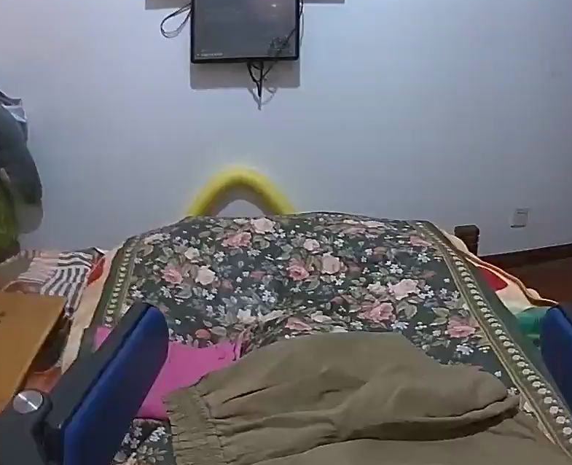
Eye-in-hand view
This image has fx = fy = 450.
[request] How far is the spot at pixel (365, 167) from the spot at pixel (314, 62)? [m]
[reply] Approx. 0.466 metres
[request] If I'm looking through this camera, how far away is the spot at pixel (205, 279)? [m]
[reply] Approx. 0.897 metres
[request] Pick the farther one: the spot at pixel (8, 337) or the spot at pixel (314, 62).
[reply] The spot at pixel (314, 62)
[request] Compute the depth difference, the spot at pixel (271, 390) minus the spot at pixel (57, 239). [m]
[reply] Approx. -1.266 metres
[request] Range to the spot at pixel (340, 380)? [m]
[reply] Approx. 0.528 metres
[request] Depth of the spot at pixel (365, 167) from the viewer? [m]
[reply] Approx. 1.764 metres
